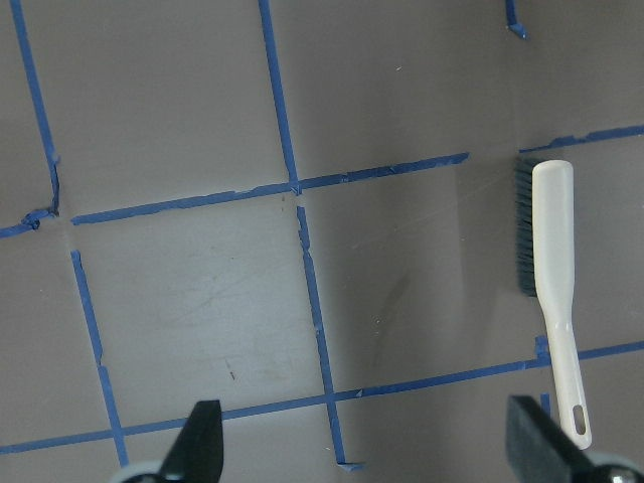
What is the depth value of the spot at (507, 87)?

I'd say 47.9 cm.

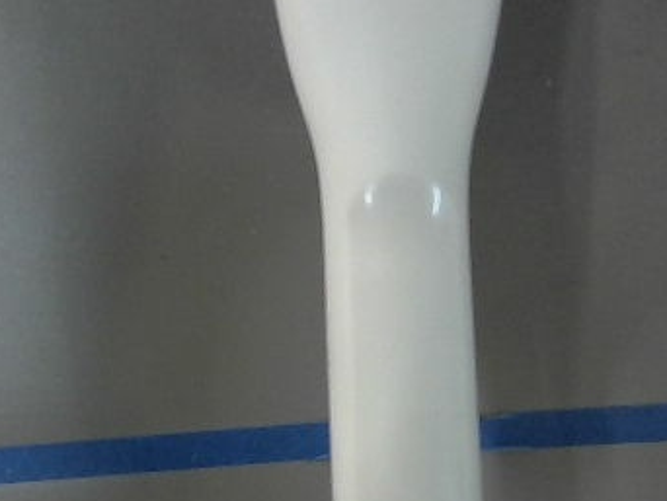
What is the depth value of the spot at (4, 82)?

I'd say 20.8 cm.

